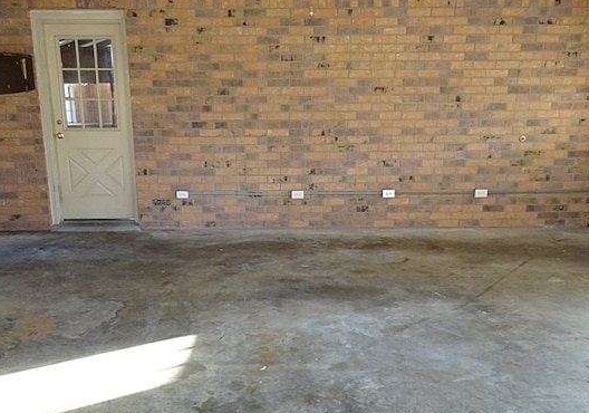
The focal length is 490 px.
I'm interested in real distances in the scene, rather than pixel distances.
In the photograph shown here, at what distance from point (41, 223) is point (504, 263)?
4.81 meters

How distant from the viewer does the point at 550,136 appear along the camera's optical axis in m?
5.44

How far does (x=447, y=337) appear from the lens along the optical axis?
3.11 m

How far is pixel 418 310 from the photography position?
3493mm

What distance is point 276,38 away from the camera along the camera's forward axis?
16.9ft

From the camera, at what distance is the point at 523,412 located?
2399 mm

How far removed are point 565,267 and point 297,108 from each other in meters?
2.96

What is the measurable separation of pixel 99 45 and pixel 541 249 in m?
5.00

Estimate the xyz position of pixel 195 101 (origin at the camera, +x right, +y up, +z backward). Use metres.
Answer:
(-1.06, 1.13, -5.27)

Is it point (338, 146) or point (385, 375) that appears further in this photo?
point (338, 146)

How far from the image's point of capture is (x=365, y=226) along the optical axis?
559cm

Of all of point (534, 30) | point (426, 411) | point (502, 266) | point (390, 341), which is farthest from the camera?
point (534, 30)

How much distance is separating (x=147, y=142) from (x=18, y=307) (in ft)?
7.77

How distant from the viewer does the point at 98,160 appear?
5490mm

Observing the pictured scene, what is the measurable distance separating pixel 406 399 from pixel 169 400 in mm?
1183

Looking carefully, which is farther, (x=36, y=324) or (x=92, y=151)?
(x=92, y=151)

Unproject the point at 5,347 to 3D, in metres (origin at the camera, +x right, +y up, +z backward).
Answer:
(-1.74, -0.85, -2.92)

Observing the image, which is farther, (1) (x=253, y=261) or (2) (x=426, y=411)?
(1) (x=253, y=261)

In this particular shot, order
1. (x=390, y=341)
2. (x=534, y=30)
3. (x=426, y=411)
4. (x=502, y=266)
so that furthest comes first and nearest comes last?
(x=534, y=30) → (x=502, y=266) → (x=390, y=341) → (x=426, y=411)

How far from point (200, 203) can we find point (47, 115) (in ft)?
6.28

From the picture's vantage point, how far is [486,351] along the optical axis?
2958 mm

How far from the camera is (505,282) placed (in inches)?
158

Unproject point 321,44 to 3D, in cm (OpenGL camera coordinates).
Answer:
(28, 170, -519)
